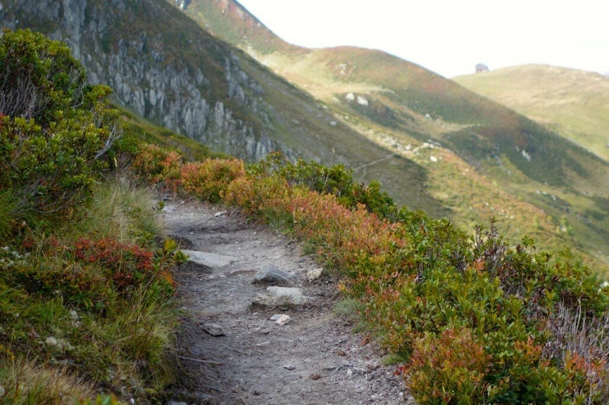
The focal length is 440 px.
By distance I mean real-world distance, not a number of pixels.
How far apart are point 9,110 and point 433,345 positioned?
657 centimetres

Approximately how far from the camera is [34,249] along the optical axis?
164 inches

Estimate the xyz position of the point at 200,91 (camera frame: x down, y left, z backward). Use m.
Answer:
(-18.36, 17.27, -72.69)

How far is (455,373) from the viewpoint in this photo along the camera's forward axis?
11.2 ft

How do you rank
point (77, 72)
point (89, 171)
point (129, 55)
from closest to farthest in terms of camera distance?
point (89, 171) < point (77, 72) < point (129, 55)

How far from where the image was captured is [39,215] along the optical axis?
479cm

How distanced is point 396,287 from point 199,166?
399 inches

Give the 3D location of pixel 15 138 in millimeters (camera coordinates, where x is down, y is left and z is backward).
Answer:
(-660, 2988, -4535)

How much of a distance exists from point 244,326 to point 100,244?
2.17 metres

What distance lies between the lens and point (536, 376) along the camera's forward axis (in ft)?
11.0

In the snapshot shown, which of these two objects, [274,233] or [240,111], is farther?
[240,111]

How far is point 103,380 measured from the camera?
3170mm

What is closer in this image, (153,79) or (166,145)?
(166,145)

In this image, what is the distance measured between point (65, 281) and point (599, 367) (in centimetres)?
439

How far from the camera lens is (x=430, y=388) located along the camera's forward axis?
355cm

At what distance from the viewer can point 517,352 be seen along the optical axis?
3.50 metres

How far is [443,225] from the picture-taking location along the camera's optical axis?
22.5 feet

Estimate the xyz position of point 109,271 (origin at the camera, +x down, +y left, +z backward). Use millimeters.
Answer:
(673, 1907, -4301)

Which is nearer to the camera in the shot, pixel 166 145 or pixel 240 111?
pixel 166 145

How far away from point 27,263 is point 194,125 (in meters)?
67.3

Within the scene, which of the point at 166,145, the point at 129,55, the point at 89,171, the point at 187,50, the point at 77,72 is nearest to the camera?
the point at 89,171

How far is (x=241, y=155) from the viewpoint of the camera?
69.0 meters

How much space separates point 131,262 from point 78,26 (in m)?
69.0
